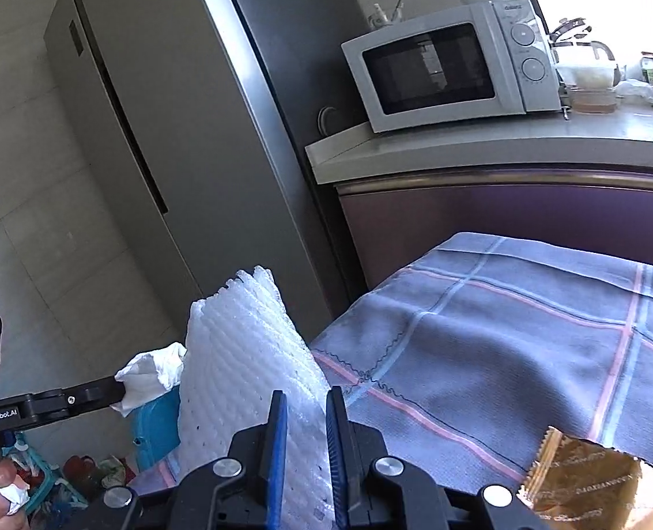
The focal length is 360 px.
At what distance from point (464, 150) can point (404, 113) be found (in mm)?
279

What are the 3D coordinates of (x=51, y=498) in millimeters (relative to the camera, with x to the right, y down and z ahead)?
(-978, 792, 757)

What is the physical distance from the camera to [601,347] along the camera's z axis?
19.3 cm

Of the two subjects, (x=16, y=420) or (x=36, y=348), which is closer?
(x=16, y=420)

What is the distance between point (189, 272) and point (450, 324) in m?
0.99

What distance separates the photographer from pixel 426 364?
24.6cm

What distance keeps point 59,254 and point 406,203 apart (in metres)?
1.25

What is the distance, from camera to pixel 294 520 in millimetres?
102

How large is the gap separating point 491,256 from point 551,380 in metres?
0.18

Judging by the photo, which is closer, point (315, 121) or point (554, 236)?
point (554, 236)

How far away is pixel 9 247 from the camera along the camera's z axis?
918mm

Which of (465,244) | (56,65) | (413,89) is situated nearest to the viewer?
(465,244)

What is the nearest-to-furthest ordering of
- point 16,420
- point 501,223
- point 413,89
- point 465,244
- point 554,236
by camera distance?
point 16,420, point 465,244, point 554,236, point 501,223, point 413,89

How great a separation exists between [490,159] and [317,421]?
0.53m

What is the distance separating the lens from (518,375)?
0.651 feet

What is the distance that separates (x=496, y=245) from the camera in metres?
0.36

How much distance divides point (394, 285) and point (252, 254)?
554 mm

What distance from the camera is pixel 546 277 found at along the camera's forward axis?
11.10 inches

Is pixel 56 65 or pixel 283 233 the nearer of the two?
pixel 283 233

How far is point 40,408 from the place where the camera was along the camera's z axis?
0.503ft

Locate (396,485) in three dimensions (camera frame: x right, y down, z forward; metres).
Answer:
(0.016, 0.047, 0.064)

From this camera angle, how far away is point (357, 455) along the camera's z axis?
77 millimetres

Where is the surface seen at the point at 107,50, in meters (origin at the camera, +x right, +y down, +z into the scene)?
(-0.592, -0.641, 0.726)
